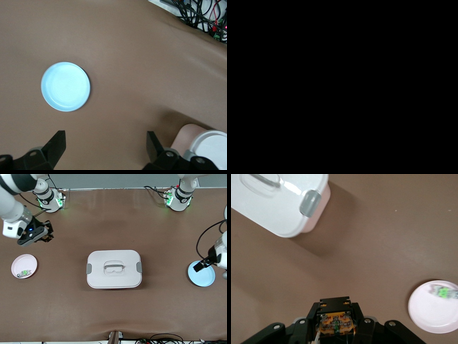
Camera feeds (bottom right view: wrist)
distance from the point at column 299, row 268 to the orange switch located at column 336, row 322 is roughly 17.7 inches
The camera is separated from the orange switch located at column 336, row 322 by 4.8 inches.
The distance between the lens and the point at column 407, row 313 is 19.3 inches.
